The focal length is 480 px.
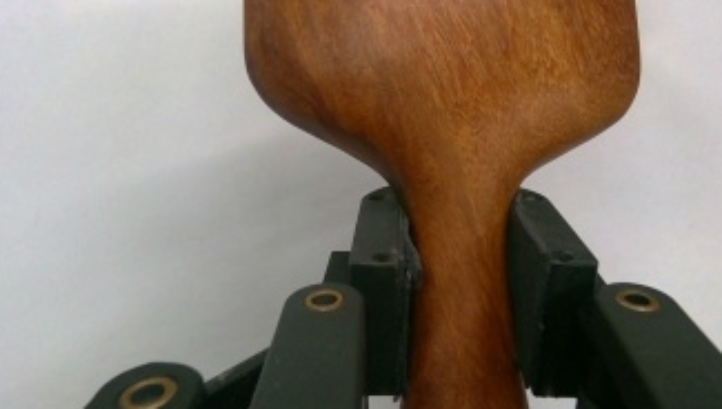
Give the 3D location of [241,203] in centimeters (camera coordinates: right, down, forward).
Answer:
(-4.4, 0.0, 18.4)

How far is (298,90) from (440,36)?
0.096 ft

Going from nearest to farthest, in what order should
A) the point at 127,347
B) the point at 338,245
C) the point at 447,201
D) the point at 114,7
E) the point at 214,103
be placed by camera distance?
the point at 447,201 → the point at 127,347 → the point at 338,245 → the point at 214,103 → the point at 114,7

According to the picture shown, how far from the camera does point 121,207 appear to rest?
0.18 m

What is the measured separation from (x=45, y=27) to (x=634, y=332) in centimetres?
27.3

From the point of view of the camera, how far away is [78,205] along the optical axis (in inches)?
7.08

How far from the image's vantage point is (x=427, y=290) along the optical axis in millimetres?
89

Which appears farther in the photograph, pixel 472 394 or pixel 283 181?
pixel 283 181

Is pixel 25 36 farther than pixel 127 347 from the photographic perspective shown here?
Yes

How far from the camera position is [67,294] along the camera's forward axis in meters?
0.16

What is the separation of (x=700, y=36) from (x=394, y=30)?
275 millimetres

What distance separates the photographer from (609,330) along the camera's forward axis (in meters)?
0.06

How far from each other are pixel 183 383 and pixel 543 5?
0.294 feet

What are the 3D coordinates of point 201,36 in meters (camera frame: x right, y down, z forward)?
(-0.077, -0.081, 0.241)

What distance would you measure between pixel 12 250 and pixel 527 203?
167mm

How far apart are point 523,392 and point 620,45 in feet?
0.23

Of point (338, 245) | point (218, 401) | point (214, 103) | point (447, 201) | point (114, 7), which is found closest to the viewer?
point (218, 401)

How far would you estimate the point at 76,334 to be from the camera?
15.2 cm

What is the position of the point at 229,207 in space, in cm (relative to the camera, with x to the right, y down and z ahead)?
(-4.8, 0.1, 18.2)

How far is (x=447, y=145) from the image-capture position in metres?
0.09

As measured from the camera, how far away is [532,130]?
0.305ft

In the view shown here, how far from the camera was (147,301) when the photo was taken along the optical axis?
6.28 inches

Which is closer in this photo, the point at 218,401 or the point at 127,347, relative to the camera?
the point at 218,401
